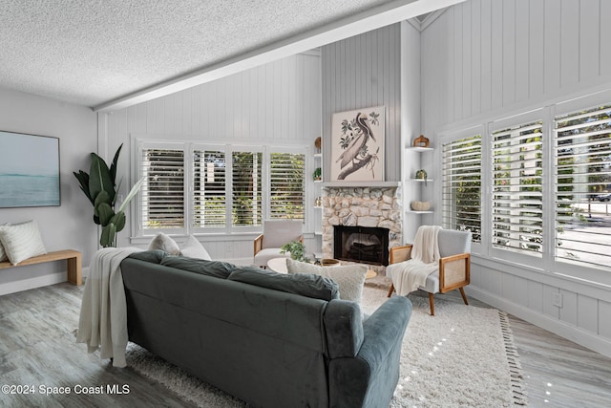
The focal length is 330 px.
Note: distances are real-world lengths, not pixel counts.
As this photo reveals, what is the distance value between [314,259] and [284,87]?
11.4 ft

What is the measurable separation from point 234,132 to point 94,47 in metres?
2.95

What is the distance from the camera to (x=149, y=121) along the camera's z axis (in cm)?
571

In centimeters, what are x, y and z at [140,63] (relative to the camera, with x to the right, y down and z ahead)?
(-179, -153, 365)

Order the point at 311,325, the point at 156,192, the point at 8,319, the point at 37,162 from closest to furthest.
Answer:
the point at 311,325 < the point at 8,319 < the point at 37,162 < the point at 156,192

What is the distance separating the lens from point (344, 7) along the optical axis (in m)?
2.57

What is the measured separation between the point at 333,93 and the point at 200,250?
356cm

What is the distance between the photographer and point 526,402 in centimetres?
216

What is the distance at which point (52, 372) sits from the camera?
2523 millimetres

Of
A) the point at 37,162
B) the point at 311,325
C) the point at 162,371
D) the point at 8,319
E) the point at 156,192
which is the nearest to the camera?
the point at 311,325

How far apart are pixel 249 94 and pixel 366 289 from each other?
4004mm

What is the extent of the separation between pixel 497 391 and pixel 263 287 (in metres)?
1.77

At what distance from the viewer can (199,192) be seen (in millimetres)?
5922

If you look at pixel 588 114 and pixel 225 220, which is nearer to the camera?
pixel 588 114

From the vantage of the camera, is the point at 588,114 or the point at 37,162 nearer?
the point at 588,114

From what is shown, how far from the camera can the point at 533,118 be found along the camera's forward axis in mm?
3488

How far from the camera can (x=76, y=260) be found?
4.88 metres

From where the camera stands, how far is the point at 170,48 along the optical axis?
3.29 metres

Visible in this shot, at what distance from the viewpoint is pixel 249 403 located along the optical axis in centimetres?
202

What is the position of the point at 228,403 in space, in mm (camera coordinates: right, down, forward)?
(-490, 1273, 2137)

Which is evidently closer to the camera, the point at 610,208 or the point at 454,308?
the point at 610,208

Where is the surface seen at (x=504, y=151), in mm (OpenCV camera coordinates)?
(2342, -618, 3941)

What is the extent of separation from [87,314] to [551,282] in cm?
425
